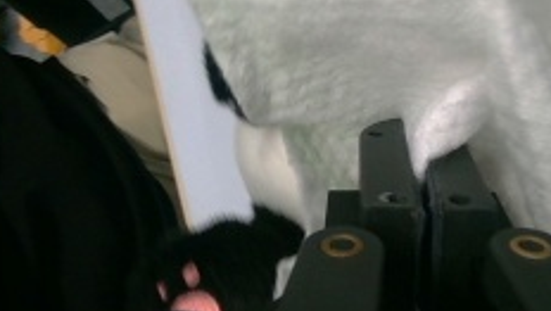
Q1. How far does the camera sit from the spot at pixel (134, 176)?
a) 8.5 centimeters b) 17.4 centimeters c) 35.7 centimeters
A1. c

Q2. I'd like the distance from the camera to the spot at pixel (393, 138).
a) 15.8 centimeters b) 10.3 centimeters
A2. b

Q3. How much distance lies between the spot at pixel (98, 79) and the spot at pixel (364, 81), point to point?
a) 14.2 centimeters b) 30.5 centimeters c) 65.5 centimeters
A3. b

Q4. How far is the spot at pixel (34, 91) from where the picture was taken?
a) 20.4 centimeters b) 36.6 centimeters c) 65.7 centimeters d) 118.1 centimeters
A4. b

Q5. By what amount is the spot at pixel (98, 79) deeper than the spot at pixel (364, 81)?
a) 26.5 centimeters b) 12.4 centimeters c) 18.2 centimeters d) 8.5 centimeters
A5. a

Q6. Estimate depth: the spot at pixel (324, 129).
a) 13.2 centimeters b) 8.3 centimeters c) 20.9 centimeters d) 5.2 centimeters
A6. a

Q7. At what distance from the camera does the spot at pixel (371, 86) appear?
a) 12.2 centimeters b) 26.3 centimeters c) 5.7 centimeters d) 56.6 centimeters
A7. a

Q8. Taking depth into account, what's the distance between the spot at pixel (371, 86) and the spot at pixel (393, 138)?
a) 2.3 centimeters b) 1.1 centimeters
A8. a

